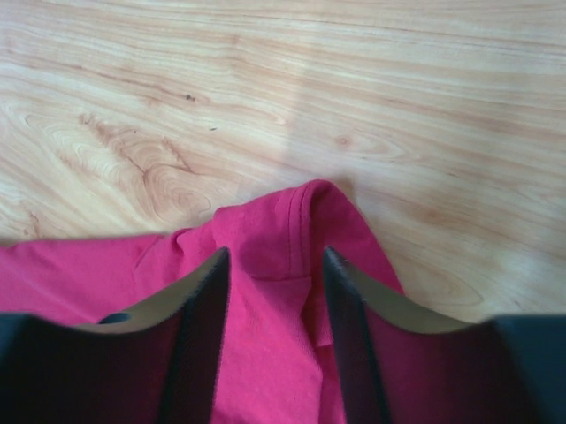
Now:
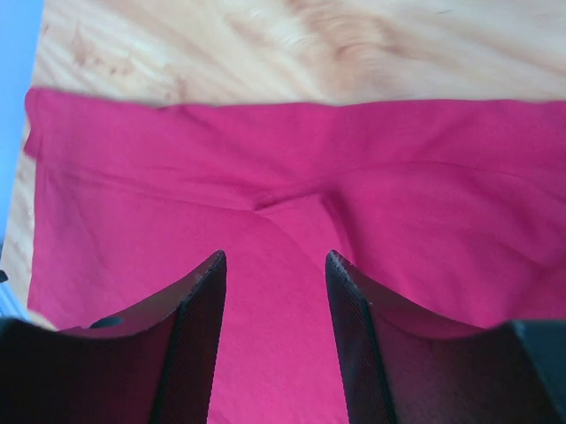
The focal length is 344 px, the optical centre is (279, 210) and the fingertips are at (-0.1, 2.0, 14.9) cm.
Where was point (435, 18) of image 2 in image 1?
[208, 136]
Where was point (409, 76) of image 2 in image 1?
[200, 191]
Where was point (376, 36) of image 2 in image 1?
[169, 157]
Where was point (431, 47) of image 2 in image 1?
[212, 162]
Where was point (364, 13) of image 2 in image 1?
[156, 137]
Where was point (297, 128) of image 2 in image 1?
[135, 258]
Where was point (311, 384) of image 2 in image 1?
out of view
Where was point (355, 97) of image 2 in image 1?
[165, 216]
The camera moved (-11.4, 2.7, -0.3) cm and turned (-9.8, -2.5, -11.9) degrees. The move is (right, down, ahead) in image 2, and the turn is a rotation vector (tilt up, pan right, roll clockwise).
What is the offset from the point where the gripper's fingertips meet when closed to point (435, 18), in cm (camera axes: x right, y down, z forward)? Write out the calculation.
Match in image 1: (208, 136)
Lens distortion: small
With the camera's turn undone = (208, 136) rotated by (9.8, 2.5, 11.9) degrees = (244, 60)
Parallax in x = 244 - 435 = -191 px
Pixels from centre = 244 - 279 = -35 px
Depth = (focal length * move right - pixels from centre * move ahead) / parallax = (344 * (-11.4) - (-35) * (-0.3)) / (-191) = (-3921.6 - 10.5) / (-191) = -3932.1 / (-191) = 20.6 cm
Right of the camera ≈ 9.5 cm
Down from the camera ≈ -11.7 cm
Offset = (right, down, depth) - fingertips = (9.5, -11.7, 20.6) - (-0.1, 2.0, 14.9) = (9.6, -13.7, 5.7) cm
If I closed now, would that point be between the fingertips? no
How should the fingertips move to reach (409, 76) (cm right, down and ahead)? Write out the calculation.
Match in image 1: (200, 191)
Lens distortion: small
With the camera's turn undone = (200, 191) rotated by (9.8, 2.5, 11.9) degrees = (225, 117)
Parallax in x = 225 - 409 = -184 px
Pixels from centre = 225 - 279 = -54 px
Depth = (focal length * move right - pixels from centre * move ahead) / parallax = (344 * (-11.4) - (-54) * (-0.3)) / (-184) = (-3921.6 - 16.2) / (-184) = -3937.8 / (-184) = 21.4 cm
Right of the camera = (x - centre x) * depth / focal length = (409 - 279) * 21.4 / 344 = 8.1 cm
Down from the camera = (y - centre y) * depth / focal length = (76 - 210) * 21.4 / 344 = -8.3 cm
Offset = (right, down, depth) - fingertips = (8.1, -8.3, 21.4) - (-0.1, 2.0, 14.9) = (8.2, -10.3, 6.5) cm
If I closed now, would that point be between the fingertips? no
